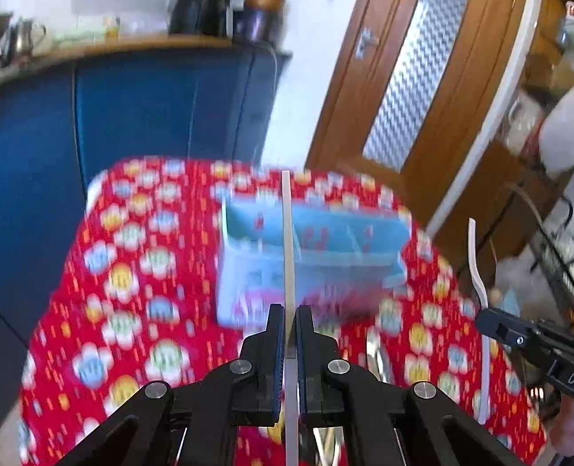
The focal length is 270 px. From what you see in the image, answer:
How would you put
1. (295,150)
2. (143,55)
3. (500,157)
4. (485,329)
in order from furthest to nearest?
1. (295,150)
2. (500,157)
3. (143,55)
4. (485,329)

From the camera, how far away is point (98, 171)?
1.945ft

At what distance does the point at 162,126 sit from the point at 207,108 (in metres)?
0.251

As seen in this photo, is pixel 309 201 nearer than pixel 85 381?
No

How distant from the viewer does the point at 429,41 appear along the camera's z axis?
1.036 meters

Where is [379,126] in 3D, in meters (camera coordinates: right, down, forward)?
(0.516, -0.604, 1.408)

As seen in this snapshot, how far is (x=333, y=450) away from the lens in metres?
0.178

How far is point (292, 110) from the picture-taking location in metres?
1.522

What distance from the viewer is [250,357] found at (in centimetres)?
8.7

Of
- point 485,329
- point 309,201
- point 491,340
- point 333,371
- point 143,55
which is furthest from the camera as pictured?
point 143,55

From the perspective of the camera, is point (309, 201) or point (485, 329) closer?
point (485, 329)

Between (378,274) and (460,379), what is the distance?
188 millimetres

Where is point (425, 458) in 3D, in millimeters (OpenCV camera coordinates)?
(33, 55, 43)

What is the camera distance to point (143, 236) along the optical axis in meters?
0.314

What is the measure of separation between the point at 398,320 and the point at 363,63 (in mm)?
1408

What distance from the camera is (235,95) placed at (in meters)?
1.094

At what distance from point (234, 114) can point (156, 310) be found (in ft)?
3.674

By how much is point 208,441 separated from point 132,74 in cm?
77.5

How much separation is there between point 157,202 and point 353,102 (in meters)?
1.336

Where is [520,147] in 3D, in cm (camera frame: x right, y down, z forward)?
(100.2, -37.9, 82.0)

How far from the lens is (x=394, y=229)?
28.8cm

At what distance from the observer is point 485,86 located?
1027 millimetres

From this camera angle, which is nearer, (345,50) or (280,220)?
(280,220)
